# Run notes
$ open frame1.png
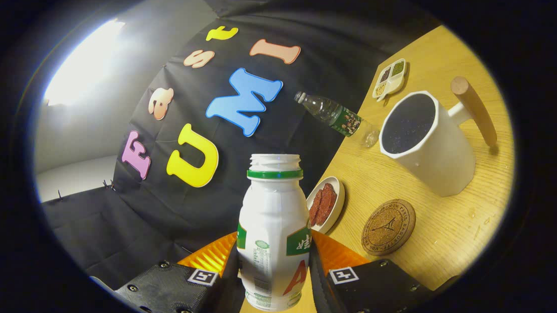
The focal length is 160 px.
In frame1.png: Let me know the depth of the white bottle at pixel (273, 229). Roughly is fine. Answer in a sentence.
The depth of the white bottle at pixel (273, 229) is 9 centimetres.
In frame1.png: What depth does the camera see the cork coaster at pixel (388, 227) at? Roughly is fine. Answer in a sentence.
The camera depth at the cork coaster at pixel (388, 227) is 17 centimetres.
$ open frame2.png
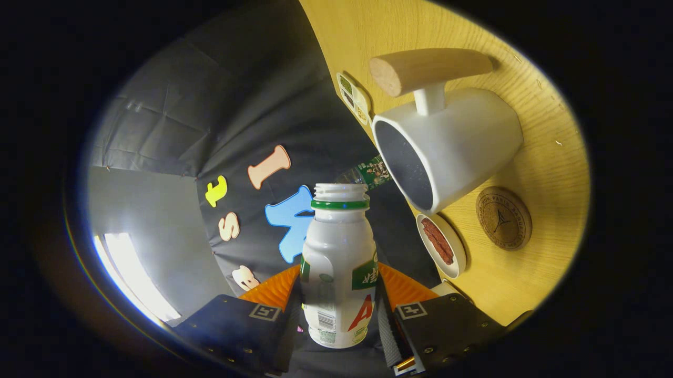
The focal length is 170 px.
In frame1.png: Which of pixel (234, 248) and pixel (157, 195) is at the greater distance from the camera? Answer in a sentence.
Of pixel (234, 248) and pixel (157, 195), the camera is farther from pixel (157, 195).
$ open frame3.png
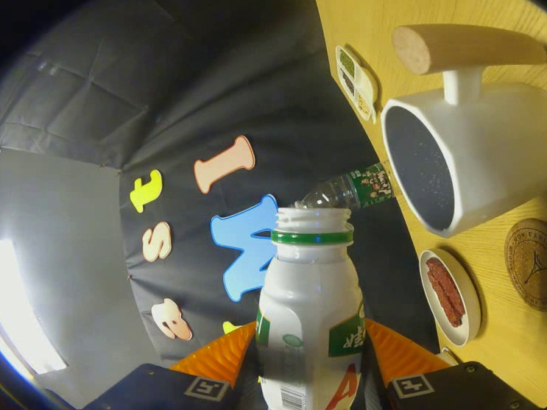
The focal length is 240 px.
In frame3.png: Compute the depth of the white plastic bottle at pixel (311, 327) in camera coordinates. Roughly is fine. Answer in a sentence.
The white plastic bottle at pixel (311, 327) appears at a camera distance of 9 centimetres.
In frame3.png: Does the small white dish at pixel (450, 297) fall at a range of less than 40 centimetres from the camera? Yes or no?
Yes
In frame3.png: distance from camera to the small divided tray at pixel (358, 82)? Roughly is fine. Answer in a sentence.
The distance between the lens and the small divided tray at pixel (358, 82) is 38 centimetres.
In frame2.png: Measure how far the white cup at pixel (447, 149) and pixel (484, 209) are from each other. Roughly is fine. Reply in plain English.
Straight-line distance, the white cup at pixel (447, 149) to pixel (484, 209): 18 centimetres.
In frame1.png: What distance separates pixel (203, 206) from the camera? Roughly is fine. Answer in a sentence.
The distance between the lens and pixel (203, 206) is 79 centimetres.
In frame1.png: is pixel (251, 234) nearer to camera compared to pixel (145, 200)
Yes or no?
Yes
